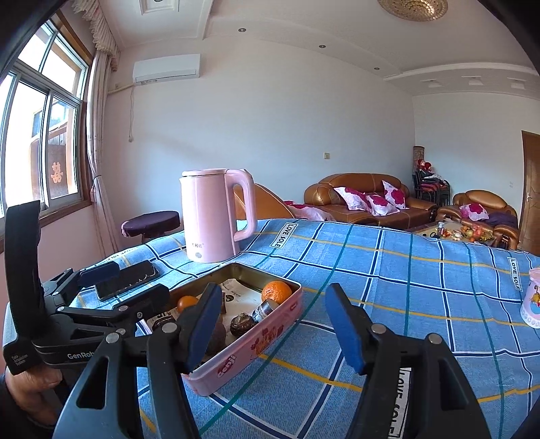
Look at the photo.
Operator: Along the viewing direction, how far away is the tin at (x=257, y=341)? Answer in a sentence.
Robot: The distance from the camera to the tin at (x=257, y=341) is 21.0 centimetres.
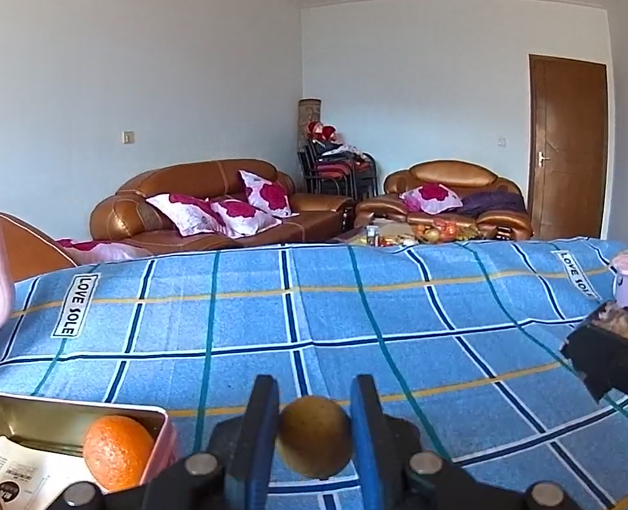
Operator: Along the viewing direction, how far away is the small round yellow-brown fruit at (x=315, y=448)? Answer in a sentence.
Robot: The distance from the camera to the small round yellow-brown fruit at (x=315, y=448) is 10.9 centimetres.
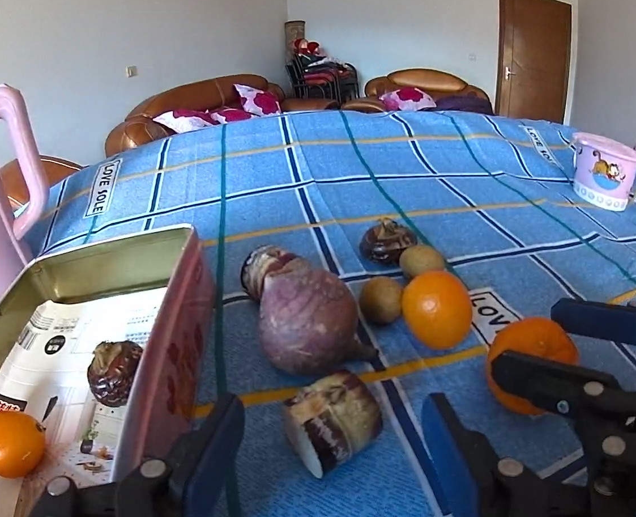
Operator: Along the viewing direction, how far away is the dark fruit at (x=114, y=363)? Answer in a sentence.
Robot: The distance from the camera to the dark fruit at (x=114, y=363) is 13.9 centimetres.
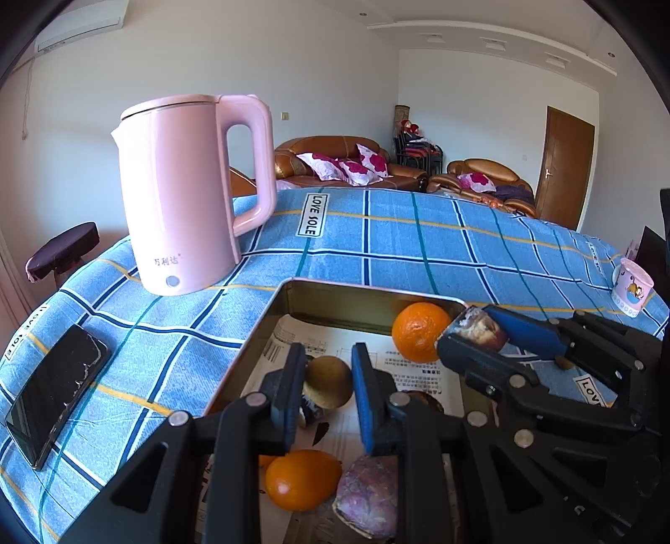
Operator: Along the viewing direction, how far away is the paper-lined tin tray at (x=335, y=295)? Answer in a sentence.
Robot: The distance from the camera to the paper-lined tin tray at (x=335, y=295) is 20.4 centimetres.
